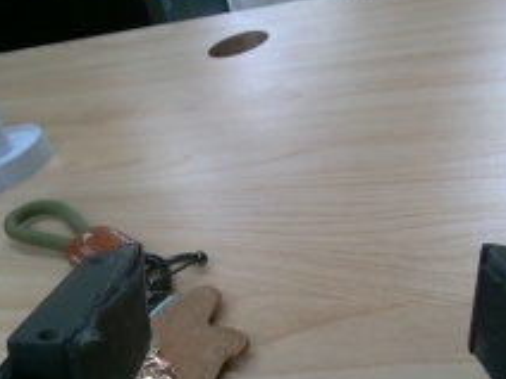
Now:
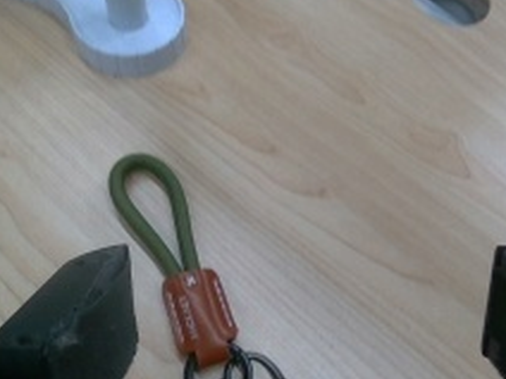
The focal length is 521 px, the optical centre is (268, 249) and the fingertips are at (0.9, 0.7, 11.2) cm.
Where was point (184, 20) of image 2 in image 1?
[42, 132]
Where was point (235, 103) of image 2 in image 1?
[101, 156]
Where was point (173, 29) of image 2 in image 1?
[33, 139]
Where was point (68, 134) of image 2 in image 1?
out of view
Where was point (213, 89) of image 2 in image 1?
[81, 159]
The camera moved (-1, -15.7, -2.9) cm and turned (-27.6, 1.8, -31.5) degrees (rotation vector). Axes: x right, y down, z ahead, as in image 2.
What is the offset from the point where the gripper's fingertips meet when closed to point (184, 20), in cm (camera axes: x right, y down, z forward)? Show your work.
In image 1: (42, 132)
Lens distortion: small
Corrected for the turn = (42, 132) rotated by (27.6, -1.8, 31.5) degrees = (154, -348)
Parallax in y = -348 - 20 = -368 px
Pixels from centre = -348 - 249 = -597 px
Depth = (focal length * move down - pixels from centre * move ahead) / parallax = (521 * (-15.7) - (-597) * (-2.9)) / (-368) = (-8179.7 - 1731.3) / (-368) = -9911 / (-368) = 26.9 cm
Right of the camera = (x - centre x) * depth / focal length = (184 - 268) * 26.9 / 521 = -4.3 cm
Down from the camera = (y - centre y) * depth / focal length = (20 - 249) * 26.9 / 521 = -11.8 cm
From the fingertips = (right, down, depth) - fingertips = (-4.3, -11.8, 26.9) - (0.9, 0.7, 11.2) = (-5.2, -12.5, 15.7) cm
Would the fingertips close on that exact spot? no
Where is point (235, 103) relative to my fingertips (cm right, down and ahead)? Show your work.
In image 1: (101, 156)
Lens distortion: small
Corrected for the turn = (101, 156) rotated by (27.6, -1.8, 31.5) degrees = (210, -257)
Parallax in y = -257 - 103 = -360 px
Pixels from centre = -257 - 249 = -506 px
Depth = (focal length * move down - pixels from centre * move ahead) / parallax = (521 * (-15.7) - (-506) * (-2.9)) / (-360) = (-8179.7 - 1467.4) / (-360) = -9647.1 / (-360) = 26.8 cm
Right of the camera = (x - centre x) * depth / focal length = (235 - 268) * 26.8 / 521 = -1.7 cm
Down from the camera = (y - centre y) * depth / focal length = (103 - 249) * 26.8 / 521 = -7.5 cm
From the fingertips = (right, down, depth) - fingertips = (-1.7, -7.5, 26.8) - (0.9, 0.7, 11.2) = (-2.6, -8.2, 15.6) cm
Would the fingertips close on that exact spot? no
